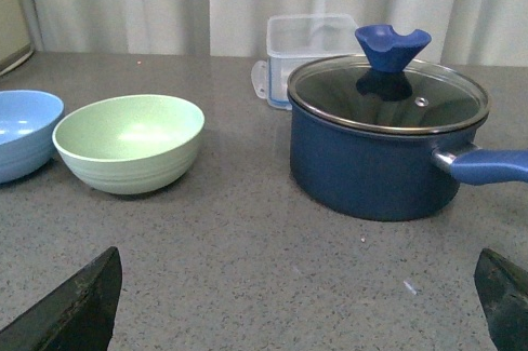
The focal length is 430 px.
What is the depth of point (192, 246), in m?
0.335
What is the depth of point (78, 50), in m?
0.787
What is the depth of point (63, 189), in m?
0.403
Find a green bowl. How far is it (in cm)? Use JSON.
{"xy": [132, 144], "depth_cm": 45.0}
